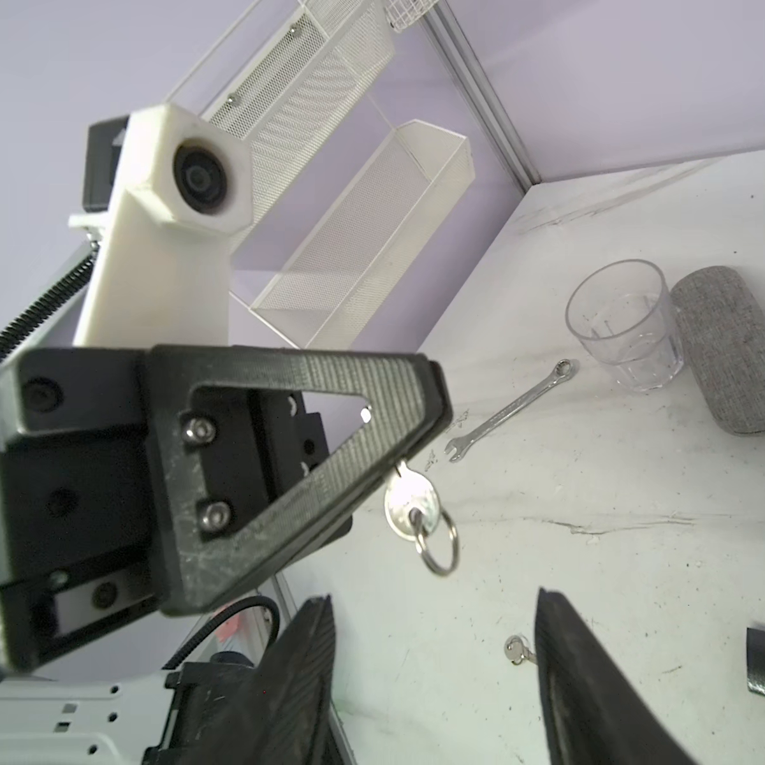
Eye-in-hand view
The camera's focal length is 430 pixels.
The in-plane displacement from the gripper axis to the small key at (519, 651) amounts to 7.5 cm to the right and 25.5 cm down.
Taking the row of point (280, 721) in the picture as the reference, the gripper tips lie above it.
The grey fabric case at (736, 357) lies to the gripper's right.
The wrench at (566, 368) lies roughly 41.4 cm from the fingertips.
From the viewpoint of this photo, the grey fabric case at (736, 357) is 32.6 cm away.
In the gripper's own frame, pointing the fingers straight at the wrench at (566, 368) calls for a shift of 15.6 cm to the right and 12.4 cm down.
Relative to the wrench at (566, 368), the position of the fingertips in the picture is lower.
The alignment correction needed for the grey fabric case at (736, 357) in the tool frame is 23.7 cm to the right and 5.1 cm down.
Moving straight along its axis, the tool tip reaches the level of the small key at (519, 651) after 15.0 cm.
